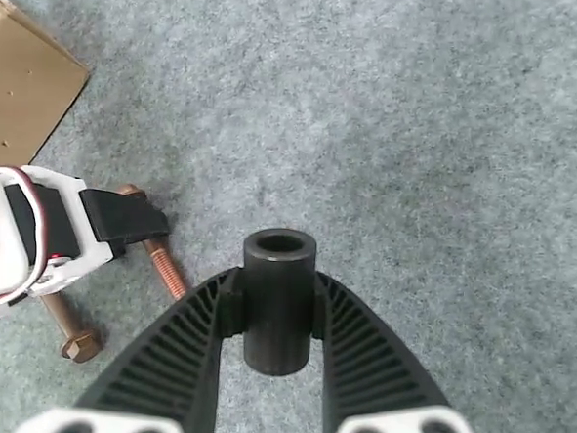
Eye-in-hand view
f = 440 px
Question: For the sleeve at (279,313) and the surface at (103,70), which is farther from the camera?
Answer: surface at (103,70)

Question: For the surface at (203,90) and the surface at (458,378), which is farther from the camera?
Answer: surface at (203,90)

Question: the camera and the surface at (367,297) more than 0.12 meters apart? True or false?
Answer: True

Question: Distance of the surface at (534,254) from the lens in meters?
Answer: 0.192

Question: the depth at the surface at (478,170) in meters?
Answer: 0.208

Question: The surface at (510,228) is how far from the camera in meters?
Answer: 0.198

Question: Can you estimate how far the surface at (478,170) is from the sleeve at (279,313) in meters?
Answer: 0.143

Question: If I drew a straight line from the surface at (534,254) to the surface at (458,378), how long would it be in meters?
Answer: 0.064

